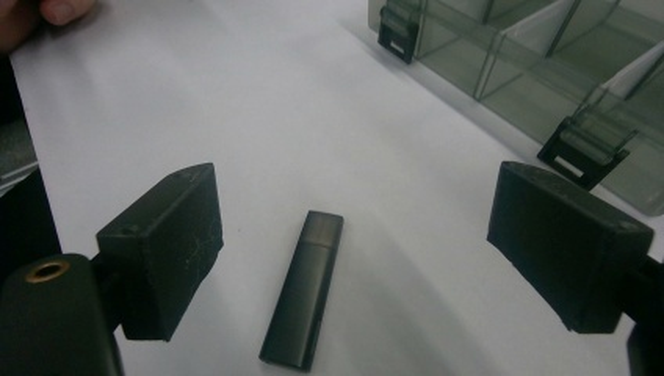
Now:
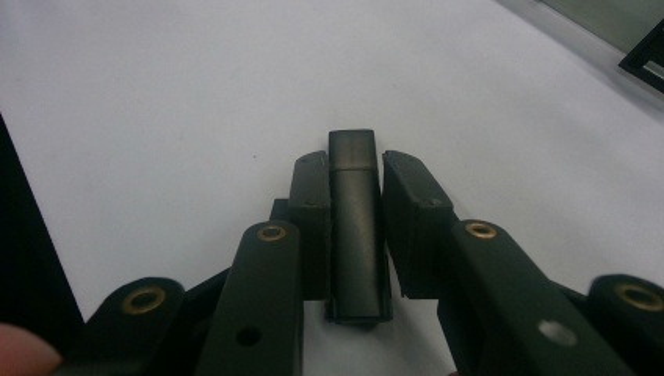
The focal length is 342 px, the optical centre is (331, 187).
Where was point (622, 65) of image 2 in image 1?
[539, 156]
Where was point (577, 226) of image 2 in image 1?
[496, 293]
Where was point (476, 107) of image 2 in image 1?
[421, 191]
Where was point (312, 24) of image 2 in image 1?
[294, 120]
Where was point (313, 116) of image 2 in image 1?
[289, 198]
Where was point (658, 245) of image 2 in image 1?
hidden
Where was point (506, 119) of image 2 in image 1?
[444, 201]
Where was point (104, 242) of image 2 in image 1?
hidden
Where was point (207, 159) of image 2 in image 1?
hidden
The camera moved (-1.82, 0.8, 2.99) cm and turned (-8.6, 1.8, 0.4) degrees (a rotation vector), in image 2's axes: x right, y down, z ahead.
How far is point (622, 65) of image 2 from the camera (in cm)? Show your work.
In image 1: (539, 156)
Lens distortion: small
Corrected for the turn = (539, 156) rotated by (8.6, -1.8, -0.4) degrees = (529, 103)
Shift in x = 529 - 622 = -93 px
Pixels from centre = 529 - 331 = 198 px
Depth = (focal length * move right - pixels from centre * move ahead) / shift = (342 * (-1.82) - 198 * 2.99) / (-93) = (-622.44 - 592.02) / (-93) = -1214.46 / (-93) = 13.1 cm
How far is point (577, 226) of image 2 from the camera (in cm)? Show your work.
In image 1: (496, 293)
Lens distortion: small
Corrected for the turn = (496, 293) rotated by (8.6, -1.8, -0.4) degrees = (478, 237)
Shift in x = 478 - 577 = -99 px
Pixels from centre = 478 - 331 = 147 px
Depth = (focal length * move right - pixels from centre * move ahead) / shift = (342 * (-1.82) - 147 * 2.99) / (-99) = (-622.44 - 439.53) / (-99) = -1061.97 / (-99) = 10.7 cm
